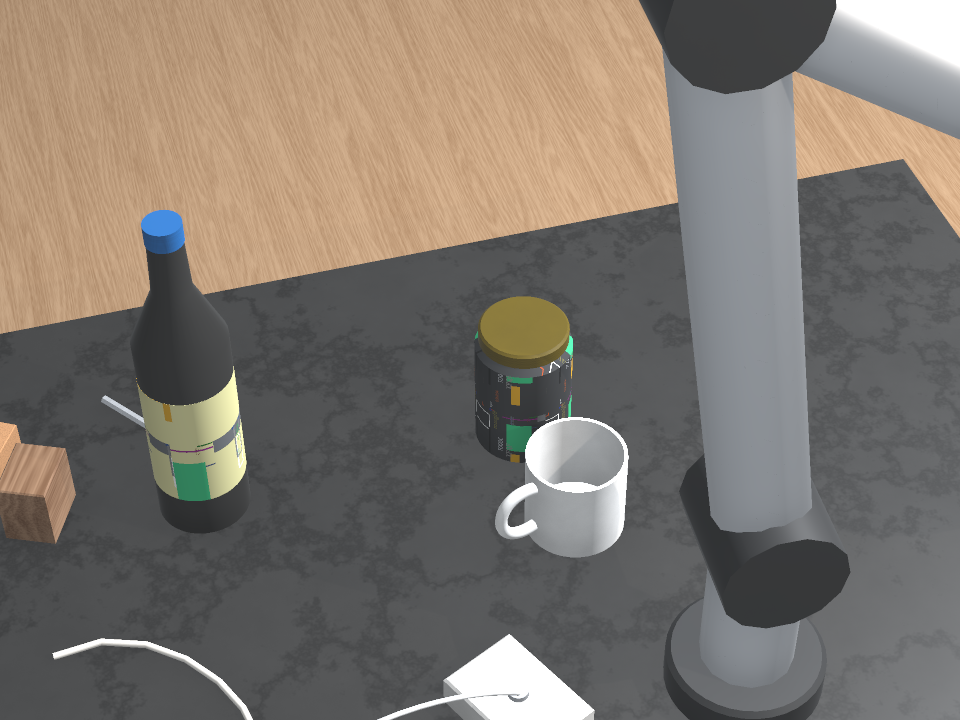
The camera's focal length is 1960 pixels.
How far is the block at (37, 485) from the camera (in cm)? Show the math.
True size ≈ 7.7 cm
Edges: (32, 540), (42, 446)
Size in pixels = √((42 − 32)² + (540 − 446)²) = 95 px
Distance from the camera = focal length × true size ÷ size in pixels = 1960 × 7.7 ÷ 95 = 158.9 cm
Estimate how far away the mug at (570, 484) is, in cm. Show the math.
True size ≈ 11.3 cm
Edges: (549, 551), (592, 419)
Size in pixels = √((592 − 549)² + (551 − 419)²) = 139 px
Distance from the camera = focal length × true size ÷ size in pixels = 1960 × 11.3 ÷ 139 = 159.3 cm
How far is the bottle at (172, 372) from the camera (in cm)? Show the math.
True size ≈ 7.5 cm
Edges: (136, 379), (232, 363)
Size in pixels = √((232 − 136)² + (379 − 363)²) = 97 px
Distance from the camera = focal length × true size ÷ size in pixels = 1960 × 7.5 ÷ 97 = 151.5 cm
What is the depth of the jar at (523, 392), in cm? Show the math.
True size ≈ 14.2 cm
Edges: (523, 296), (523, 462)
Size in pixels = 462 − 296 = 166 px
Distance from the camera = focal length × true size ÷ size in pixels = 1960 × 14.2 ÷ 166 = 167.7 cm
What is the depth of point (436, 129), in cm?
327.4
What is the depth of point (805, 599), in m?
1.366
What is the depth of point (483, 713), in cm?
144.4
